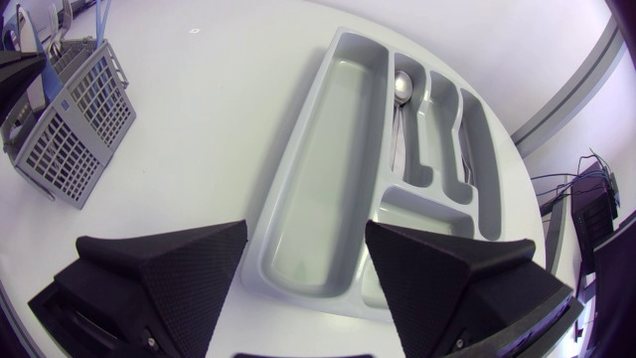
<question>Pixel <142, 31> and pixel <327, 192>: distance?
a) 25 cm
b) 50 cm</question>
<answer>b</answer>
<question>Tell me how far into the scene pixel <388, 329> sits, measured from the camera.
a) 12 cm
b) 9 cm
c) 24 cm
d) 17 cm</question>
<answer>d</answer>
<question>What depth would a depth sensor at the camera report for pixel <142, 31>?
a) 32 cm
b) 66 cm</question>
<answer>a</answer>
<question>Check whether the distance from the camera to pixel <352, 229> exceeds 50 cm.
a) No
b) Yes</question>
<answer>a</answer>
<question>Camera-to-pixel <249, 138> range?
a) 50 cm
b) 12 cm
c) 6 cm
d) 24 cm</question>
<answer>d</answer>
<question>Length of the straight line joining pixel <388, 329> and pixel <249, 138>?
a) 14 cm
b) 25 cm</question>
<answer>b</answer>
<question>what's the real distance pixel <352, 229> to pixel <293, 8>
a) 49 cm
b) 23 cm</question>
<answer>a</answer>
